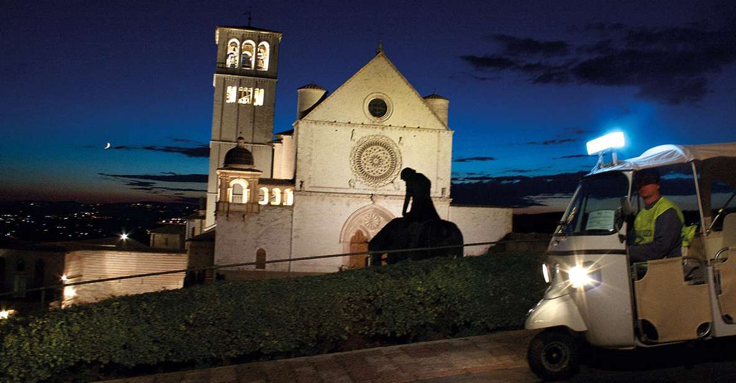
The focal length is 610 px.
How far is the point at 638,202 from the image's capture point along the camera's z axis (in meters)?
6.87

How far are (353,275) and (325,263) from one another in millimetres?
22527

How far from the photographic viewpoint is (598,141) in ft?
21.5

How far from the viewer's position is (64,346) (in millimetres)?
6730

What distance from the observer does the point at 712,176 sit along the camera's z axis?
7.44 m

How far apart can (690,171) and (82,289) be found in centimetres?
3378

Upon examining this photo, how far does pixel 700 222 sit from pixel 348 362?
4.00 metres

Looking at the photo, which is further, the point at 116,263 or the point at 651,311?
the point at 116,263

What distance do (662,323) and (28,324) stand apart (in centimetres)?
668

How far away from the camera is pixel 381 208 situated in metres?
32.1

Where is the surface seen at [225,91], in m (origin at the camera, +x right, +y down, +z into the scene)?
(-9.28, -6.48, 39.75)

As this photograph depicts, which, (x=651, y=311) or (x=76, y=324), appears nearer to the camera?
(x=651, y=311)

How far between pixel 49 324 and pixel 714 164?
791cm

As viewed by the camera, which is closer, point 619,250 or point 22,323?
point 619,250

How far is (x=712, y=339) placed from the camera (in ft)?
21.8

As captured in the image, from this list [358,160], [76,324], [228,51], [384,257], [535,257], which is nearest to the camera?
[76,324]

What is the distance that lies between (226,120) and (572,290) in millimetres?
36252

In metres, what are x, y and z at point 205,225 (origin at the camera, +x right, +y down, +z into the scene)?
(-10.69, 2.23, 40.34)

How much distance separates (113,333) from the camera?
6953 millimetres

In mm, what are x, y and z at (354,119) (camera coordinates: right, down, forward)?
(-684, -3764, 32094)

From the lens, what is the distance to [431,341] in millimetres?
7590

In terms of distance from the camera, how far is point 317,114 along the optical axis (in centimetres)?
3188

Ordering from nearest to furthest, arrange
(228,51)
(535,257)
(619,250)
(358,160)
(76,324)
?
(619,250)
(76,324)
(535,257)
(358,160)
(228,51)
